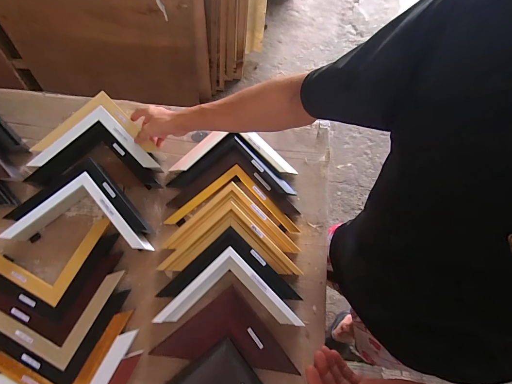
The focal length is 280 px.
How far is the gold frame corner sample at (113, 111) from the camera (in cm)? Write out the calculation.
Opposite edges: (30, 148), (157, 148)
True span ~ 28.5 cm
Span in pixels = 157 - 30 = 127 px
Distance from the camera = focal length * true span / span in pixels = 280 * 28.5 / 127 = 62.8 cm
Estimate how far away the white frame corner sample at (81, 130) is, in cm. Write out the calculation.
Opposite edges: (25, 164), (160, 167)
True span ~ 29.3 cm
Span in pixels = sqrt((160 - 25)**2 + (167 - 164)**2) = 135 px
Distance from the camera = focal length * true span / span in pixels = 280 * 29.3 / 135 = 60.8 cm
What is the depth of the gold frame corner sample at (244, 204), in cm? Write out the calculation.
Opposite edges: (165, 242), (294, 247)
True span ~ 26.9 cm
Span in pixels = sqrt((294 - 165)**2 + (247 - 242)**2) = 129 px
Distance from the camera = focal length * true span / span in pixels = 280 * 26.9 / 129 = 58.4 cm
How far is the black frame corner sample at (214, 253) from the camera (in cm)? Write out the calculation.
Opposite edges: (156, 295), (302, 299)
True span ~ 29.2 cm
Span in pixels = sqrt((302 - 156)**2 + (299 - 295)**2) = 146 px
Distance from the camera = focal length * true span / span in pixels = 280 * 29.2 / 146 = 56.0 cm
